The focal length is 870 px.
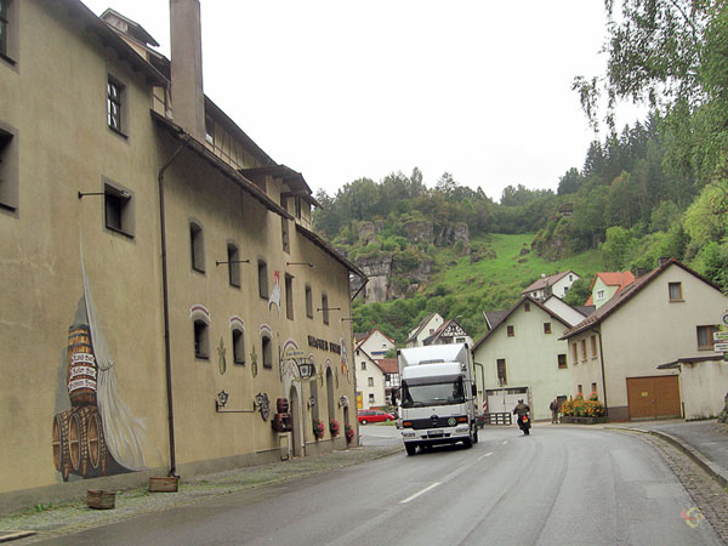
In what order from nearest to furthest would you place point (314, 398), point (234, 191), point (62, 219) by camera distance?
point (62, 219)
point (234, 191)
point (314, 398)

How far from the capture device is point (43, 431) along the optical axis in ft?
51.3

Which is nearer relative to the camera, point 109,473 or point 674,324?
point 109,473

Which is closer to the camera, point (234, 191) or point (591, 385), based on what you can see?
point (234, 191)

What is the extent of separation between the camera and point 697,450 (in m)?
19.5

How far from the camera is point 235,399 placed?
26.3 metres

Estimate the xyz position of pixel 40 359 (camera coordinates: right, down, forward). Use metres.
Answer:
(-5.90, 1.58, 15.80)

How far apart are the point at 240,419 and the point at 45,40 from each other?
13371mm

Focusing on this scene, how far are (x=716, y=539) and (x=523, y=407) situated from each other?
30.8m

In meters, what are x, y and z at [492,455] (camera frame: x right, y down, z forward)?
(3.52, 5.02, 23.78)

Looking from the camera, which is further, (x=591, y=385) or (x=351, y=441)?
(x=591, y=385)

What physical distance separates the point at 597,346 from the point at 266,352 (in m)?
26.7

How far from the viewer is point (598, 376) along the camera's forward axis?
51062 mm

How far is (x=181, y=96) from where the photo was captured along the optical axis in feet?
83.5

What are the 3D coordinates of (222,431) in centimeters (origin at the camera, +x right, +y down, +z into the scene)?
(-406, 454, 2483)

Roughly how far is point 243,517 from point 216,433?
12246mm

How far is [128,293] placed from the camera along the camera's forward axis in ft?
65.1

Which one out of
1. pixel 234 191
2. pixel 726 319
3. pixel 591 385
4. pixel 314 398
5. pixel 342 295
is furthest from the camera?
pixel 591 385

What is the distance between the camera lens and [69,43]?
17969mm

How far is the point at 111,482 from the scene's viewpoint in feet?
59.2

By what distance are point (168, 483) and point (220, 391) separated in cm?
644

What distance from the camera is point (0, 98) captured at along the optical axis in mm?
15305

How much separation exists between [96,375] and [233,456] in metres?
8.35
